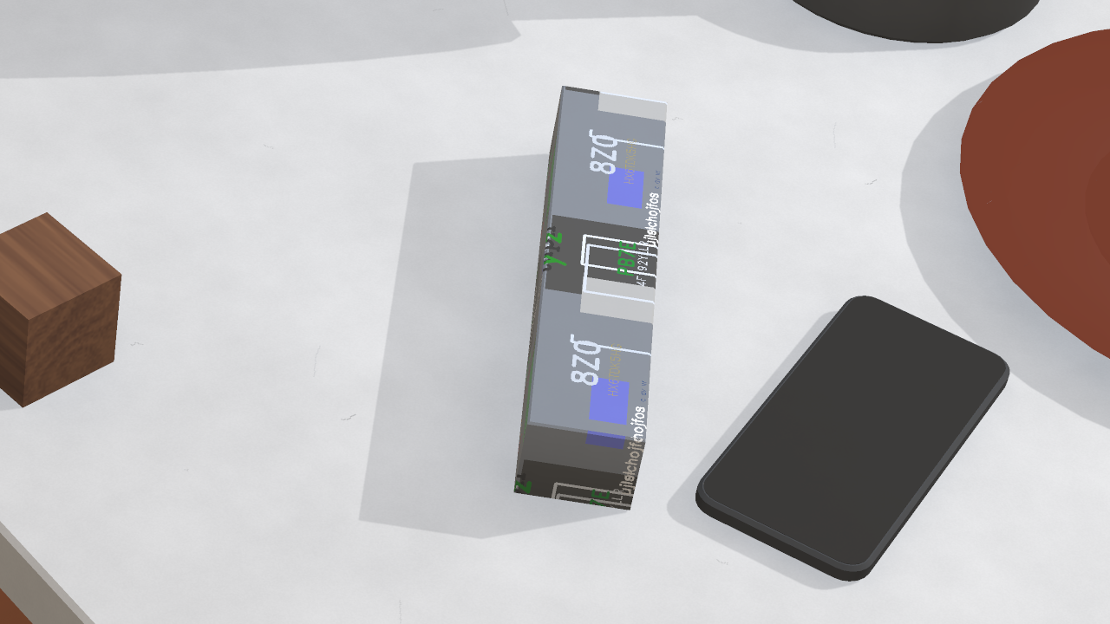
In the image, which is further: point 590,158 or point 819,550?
point 590,158

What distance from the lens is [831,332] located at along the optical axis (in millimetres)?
1336

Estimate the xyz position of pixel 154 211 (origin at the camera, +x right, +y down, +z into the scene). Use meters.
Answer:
(-0.156, -0.039, 1.343)

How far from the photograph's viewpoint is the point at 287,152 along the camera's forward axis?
4.537 feet

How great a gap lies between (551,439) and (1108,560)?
0.704 feet

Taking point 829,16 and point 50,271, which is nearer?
point 50,271

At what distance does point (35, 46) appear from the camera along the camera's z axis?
1.410m

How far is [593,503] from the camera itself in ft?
4.113

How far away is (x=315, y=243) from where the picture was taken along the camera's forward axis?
1.343 metres

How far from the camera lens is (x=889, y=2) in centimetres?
148.7

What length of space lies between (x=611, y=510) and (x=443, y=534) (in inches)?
2.55

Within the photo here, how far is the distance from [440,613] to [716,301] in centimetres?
21.3

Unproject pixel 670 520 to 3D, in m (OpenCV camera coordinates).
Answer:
(0.042, 0.076, 1.255)

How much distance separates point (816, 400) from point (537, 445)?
126 millimetres

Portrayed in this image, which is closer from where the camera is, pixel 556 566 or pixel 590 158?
pixel 556 566

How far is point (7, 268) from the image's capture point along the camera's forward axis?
1.240m

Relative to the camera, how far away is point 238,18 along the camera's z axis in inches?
56.89
